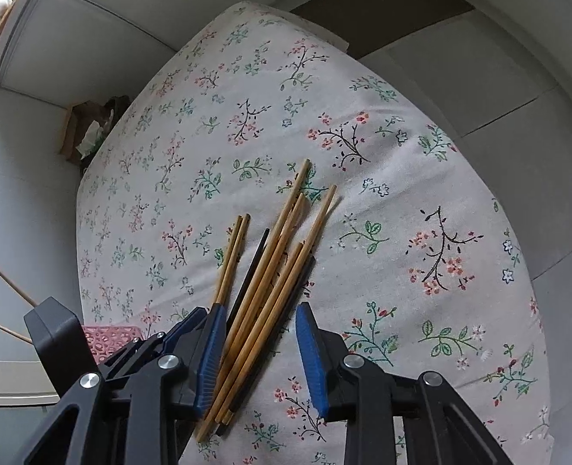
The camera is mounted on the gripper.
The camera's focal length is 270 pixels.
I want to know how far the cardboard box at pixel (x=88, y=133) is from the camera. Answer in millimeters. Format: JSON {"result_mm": 515}
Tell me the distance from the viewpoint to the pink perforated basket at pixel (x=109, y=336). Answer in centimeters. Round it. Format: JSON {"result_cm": 25}
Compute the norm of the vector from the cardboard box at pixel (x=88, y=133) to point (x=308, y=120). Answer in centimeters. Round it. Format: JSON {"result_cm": 62}
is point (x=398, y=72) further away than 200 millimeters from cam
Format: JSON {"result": true}
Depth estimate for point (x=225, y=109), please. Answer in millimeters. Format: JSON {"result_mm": 271}
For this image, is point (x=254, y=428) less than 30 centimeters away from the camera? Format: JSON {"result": true}
